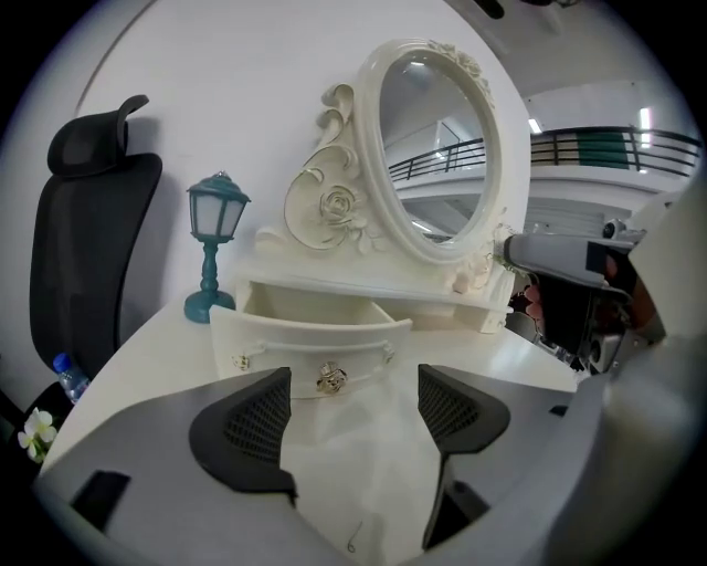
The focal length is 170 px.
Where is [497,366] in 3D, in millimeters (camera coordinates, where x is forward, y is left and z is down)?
(232, -272, 156)

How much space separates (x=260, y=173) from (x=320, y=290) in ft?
0.845

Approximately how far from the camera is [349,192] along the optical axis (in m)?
0.259

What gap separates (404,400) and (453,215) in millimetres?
4443

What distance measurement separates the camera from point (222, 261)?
0.785 feet

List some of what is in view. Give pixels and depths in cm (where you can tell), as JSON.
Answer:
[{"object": "teal lamp", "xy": [212, 247], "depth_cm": 17.3}, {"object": "cream drawer", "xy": [312, 339]}, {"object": "oval mirror", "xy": [439, 145]}, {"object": "small metal knob", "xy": [329, 379]}]

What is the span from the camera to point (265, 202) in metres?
0.246

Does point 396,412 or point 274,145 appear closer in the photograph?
point 396,412

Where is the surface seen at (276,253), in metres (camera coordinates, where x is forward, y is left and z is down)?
(0.258, 0.123, -0.048)

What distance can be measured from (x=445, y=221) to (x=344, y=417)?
4.321m

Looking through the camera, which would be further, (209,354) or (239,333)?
(209,354)

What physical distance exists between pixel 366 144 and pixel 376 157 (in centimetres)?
2.9

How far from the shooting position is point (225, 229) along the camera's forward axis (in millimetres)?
168

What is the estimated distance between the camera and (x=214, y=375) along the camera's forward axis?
0.389 ft

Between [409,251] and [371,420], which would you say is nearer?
[371,420]

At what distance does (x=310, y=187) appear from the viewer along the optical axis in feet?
0.796

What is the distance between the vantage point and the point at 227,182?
15.2cm

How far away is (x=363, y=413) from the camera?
127 mm
